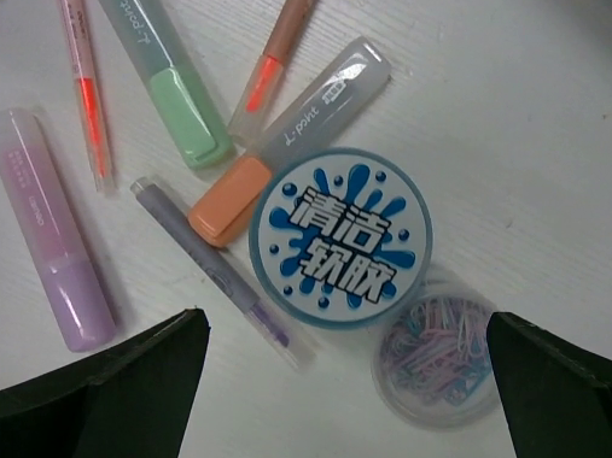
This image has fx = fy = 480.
If the picture were rotated 90 degrees clockwise, would the purple marker @ (15, 139) appear above or below the green marker @ (133, 6)? above
From the camera's view, which side of the purple marker @ (15, 139) should you push, left or right, to slide it away from the green marker @ (133, 6)? right
To close the horizontal gap between the orange marker @ (74, 6) and the gripper by moving only the orange marker @ (74, 6), should it be shifted right or left? right
